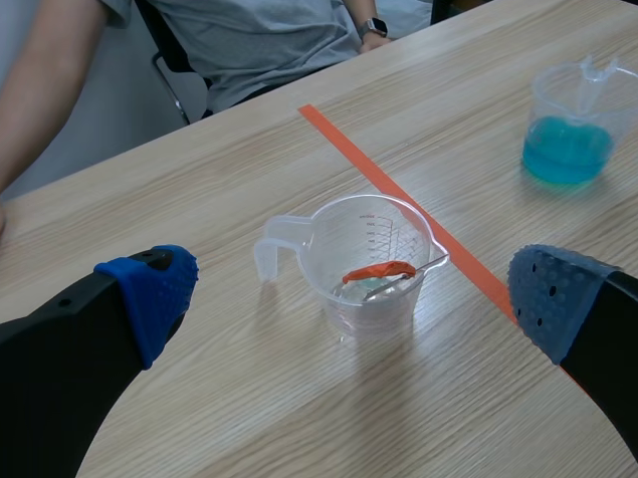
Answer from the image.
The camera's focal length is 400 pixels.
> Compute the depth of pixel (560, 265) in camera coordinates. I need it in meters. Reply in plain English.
In this image, the depth of pixel (560, 265) is roughly 0.09 meters.
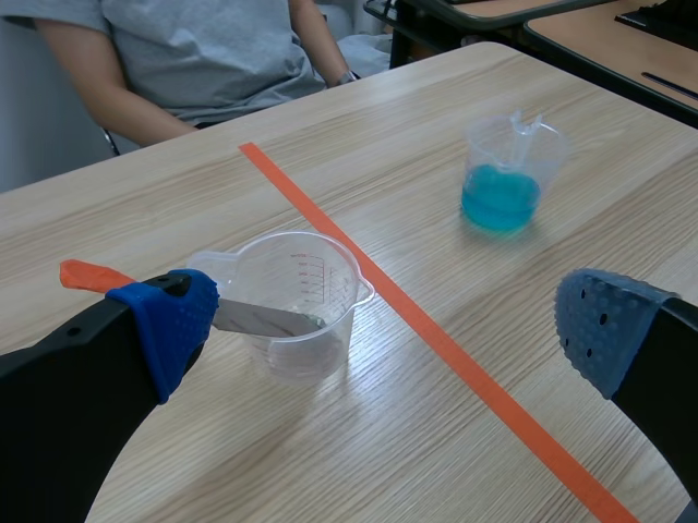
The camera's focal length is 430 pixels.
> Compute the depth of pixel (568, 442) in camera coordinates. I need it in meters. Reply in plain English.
In this image, the depth of pixel (568, 442) is roughly 0.30 meters.
